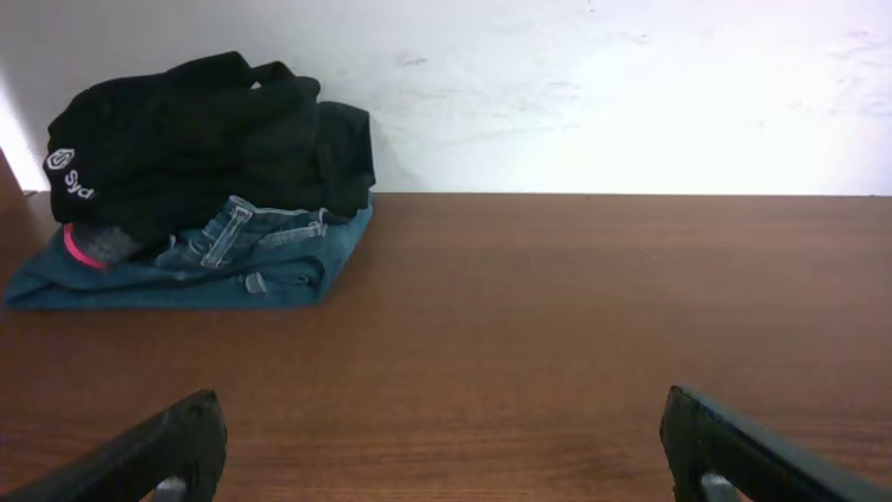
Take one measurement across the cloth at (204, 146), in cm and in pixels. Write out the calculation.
Real size ≈ 30.1 cm
Opposite edges: (45, 170), (367, 123)
Apparent size = √((367 - 45)² + (170 - 123)²) = 325 px
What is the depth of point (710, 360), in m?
0.35
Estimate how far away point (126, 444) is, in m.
0.07
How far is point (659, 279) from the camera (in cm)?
44.8
